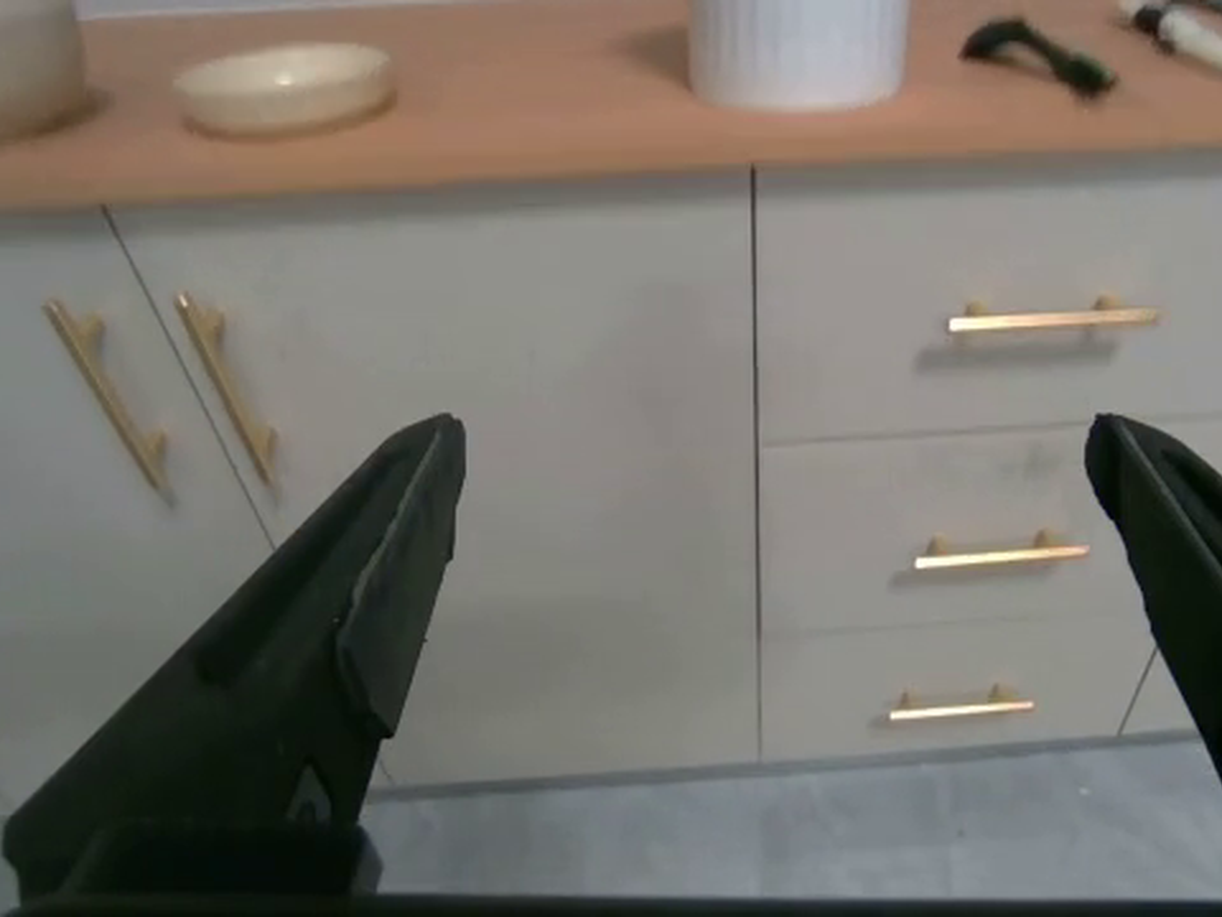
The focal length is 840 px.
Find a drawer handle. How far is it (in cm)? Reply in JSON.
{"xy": [1111, 314], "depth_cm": 53.5}
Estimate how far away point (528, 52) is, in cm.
66.3
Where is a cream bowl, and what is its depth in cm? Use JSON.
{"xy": [329, 92], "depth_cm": 48.3}
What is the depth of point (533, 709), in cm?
77.2
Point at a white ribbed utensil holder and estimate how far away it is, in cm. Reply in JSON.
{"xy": [787, 54], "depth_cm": 46.5}
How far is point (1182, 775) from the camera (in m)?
0.89
